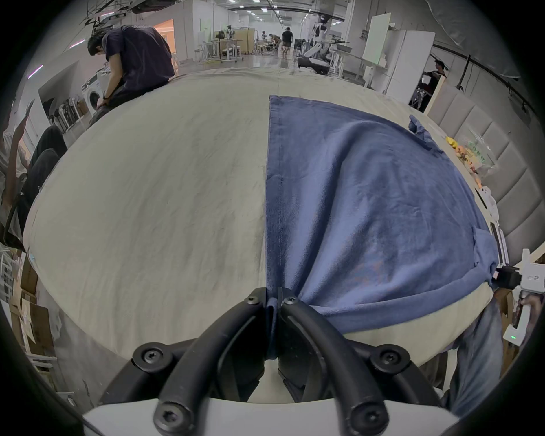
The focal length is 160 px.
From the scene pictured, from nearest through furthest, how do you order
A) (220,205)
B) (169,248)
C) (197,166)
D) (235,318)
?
(235,318), (169,248), (220,205), (197,166)

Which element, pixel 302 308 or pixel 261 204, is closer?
pixel 302 308

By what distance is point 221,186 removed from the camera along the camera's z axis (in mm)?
190

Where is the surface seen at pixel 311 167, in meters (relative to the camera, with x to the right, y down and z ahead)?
(0.053, -0.067, 0.211)

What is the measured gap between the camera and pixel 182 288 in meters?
0.13

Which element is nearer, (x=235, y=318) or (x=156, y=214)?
(x=235, y=318)

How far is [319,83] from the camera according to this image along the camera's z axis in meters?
0.50

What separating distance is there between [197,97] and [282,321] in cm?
54.5

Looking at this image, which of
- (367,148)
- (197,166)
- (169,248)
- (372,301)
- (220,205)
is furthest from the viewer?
(367,148)

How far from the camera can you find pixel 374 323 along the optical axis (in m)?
0.12

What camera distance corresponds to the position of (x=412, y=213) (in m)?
0.19

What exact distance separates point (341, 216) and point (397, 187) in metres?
0.14

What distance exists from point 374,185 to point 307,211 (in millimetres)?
119

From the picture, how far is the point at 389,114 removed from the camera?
0.43 m

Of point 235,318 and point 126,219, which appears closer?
point 235,318

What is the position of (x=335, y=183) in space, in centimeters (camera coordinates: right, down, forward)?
(8.1, -4.4, 19.8)

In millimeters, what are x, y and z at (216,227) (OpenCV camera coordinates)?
(-58, 10, 163)

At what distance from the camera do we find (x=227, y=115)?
0.945 feet

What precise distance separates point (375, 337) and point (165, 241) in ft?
0.79

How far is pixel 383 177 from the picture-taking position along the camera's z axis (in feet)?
0.71

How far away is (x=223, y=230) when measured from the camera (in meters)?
0.16

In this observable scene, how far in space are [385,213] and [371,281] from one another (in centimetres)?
9.6

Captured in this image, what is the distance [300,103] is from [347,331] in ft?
1.44
